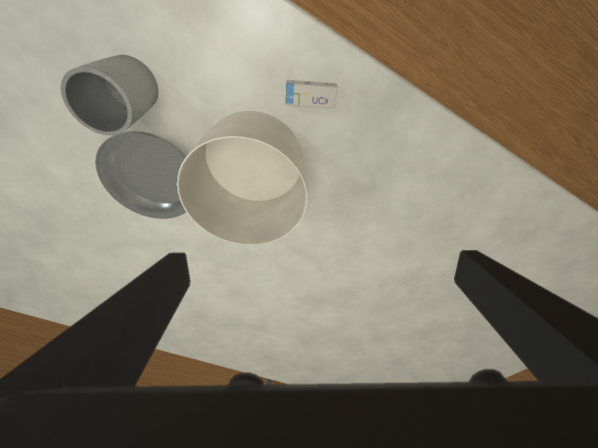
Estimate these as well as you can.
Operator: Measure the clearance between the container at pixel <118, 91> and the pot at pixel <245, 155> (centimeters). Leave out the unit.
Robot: 6.0
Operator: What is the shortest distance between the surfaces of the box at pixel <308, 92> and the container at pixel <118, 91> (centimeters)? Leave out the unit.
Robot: 14.7
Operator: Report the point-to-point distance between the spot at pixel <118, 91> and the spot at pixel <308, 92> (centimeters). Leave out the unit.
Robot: 21.8
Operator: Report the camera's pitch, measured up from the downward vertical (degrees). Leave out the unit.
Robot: 39
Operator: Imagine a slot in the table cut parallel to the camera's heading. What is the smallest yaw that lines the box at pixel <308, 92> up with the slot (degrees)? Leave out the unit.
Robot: 88
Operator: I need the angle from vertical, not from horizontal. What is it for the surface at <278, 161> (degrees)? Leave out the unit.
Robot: 90
